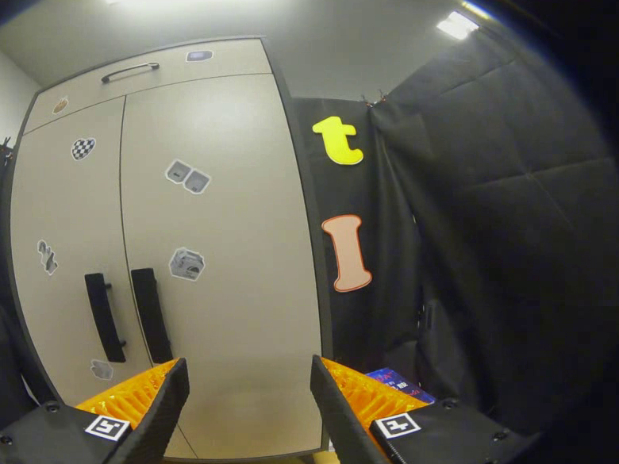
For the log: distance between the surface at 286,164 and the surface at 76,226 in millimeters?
327
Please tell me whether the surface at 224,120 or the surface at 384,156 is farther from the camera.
surface at 384,156
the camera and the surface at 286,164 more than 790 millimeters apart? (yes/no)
no
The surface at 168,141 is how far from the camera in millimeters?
304
